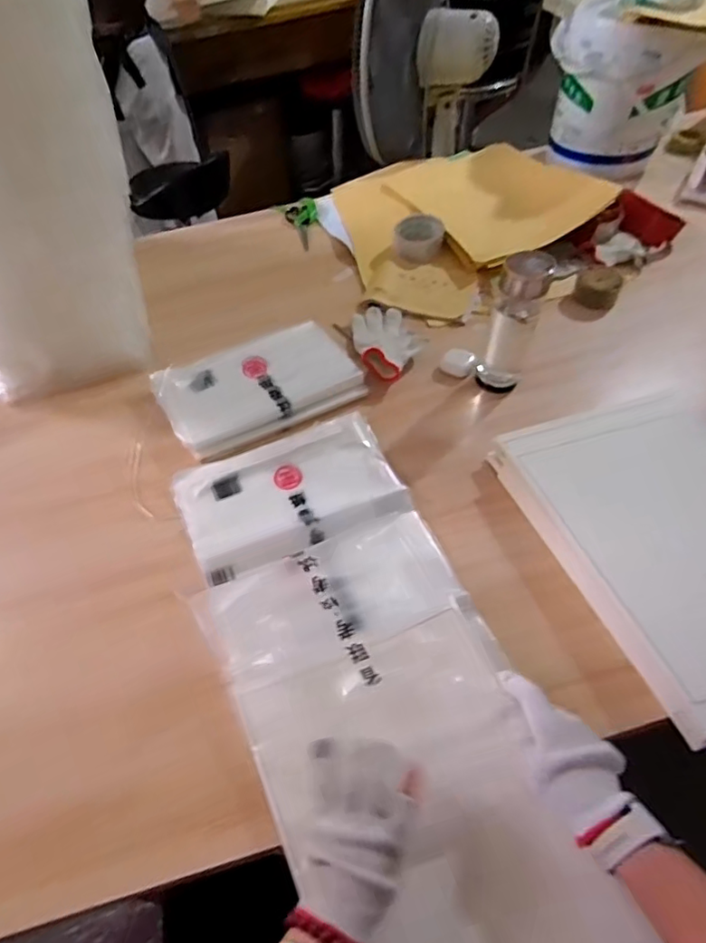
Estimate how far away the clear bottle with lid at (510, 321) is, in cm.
79.0
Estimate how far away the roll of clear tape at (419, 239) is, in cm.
106.6
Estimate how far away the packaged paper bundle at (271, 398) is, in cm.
88.7
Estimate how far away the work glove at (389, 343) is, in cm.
91.7
